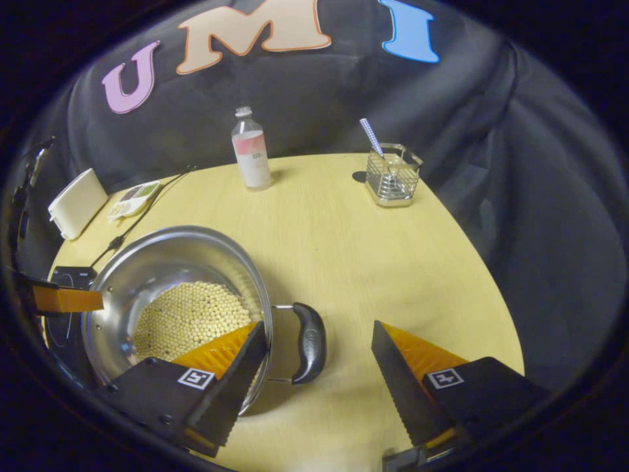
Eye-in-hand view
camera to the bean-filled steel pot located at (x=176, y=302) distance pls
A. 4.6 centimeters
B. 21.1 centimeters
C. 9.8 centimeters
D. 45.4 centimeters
B
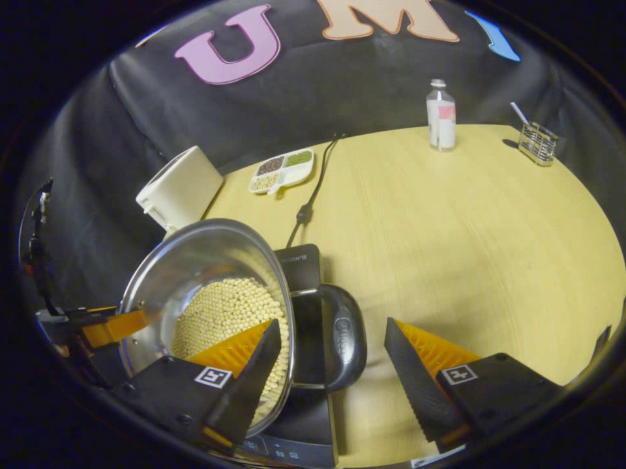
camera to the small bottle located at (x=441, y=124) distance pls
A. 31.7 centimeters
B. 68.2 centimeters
A
